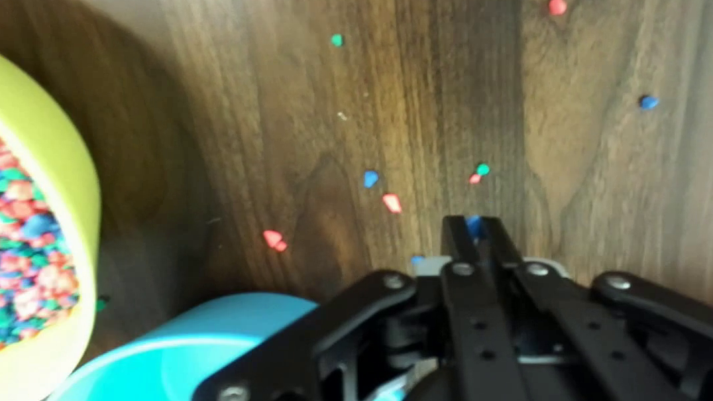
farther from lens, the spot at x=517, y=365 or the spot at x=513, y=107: the spot at x=513, y=107
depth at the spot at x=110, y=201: 23 cm
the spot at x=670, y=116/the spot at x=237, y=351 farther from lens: the spot at x=237, y=351
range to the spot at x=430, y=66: 19 cm
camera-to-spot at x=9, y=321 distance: 21 cm
